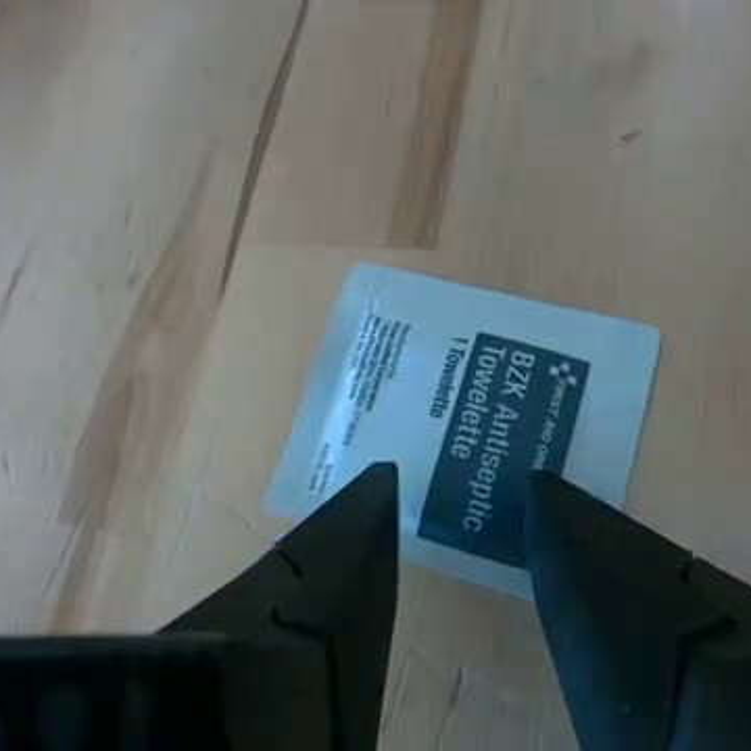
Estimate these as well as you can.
Say how far the tool tip is from the square packet at 443,547.
1 centimeter from the fingertips.
Approach-axis distance from fingertips to the dark printed label at 468,426, please.
About 1 centimeter, forward only.
